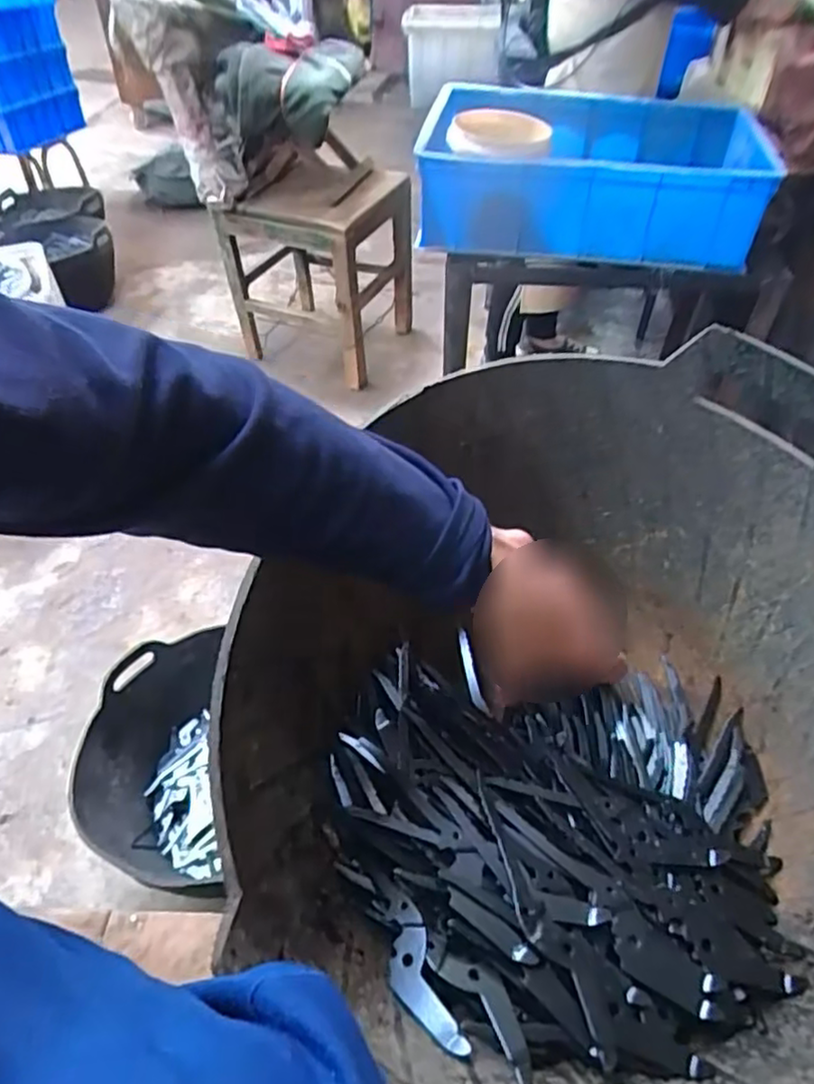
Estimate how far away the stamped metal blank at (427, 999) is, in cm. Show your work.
Edge pixels: (405, 926), (458, 1059)
Real size: about 7.2 cm
Size in the image = sqrt((458 - 405)^2 + (1059 - 926)^2) = 143 px
Focal length: about 660 px
Depth = focal length * real size / size in the image = 660 * 7.2 / 143 = 33.2 cm
